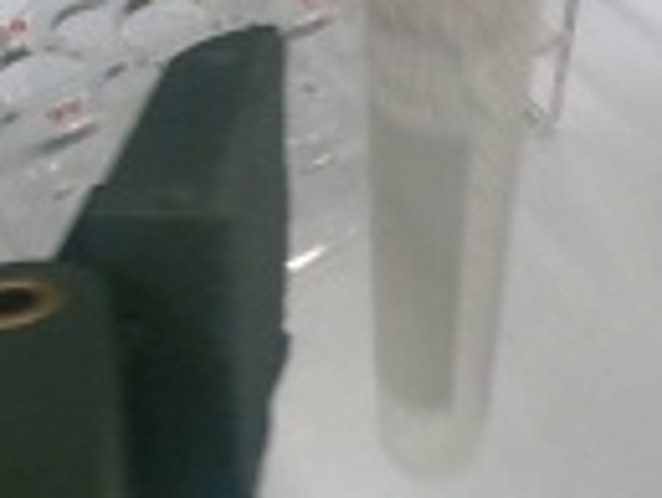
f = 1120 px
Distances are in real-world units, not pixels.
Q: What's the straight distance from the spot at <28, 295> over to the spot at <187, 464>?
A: 17mm
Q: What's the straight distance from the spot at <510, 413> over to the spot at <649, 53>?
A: 112mm
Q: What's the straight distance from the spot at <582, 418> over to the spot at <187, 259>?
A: 159mm
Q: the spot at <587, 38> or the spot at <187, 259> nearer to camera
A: the spot at <187, 259>
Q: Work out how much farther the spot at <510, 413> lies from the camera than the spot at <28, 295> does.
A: 148mm
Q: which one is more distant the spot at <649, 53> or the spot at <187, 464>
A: the spot at <649, 53>
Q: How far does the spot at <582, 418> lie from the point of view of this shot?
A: 222mm
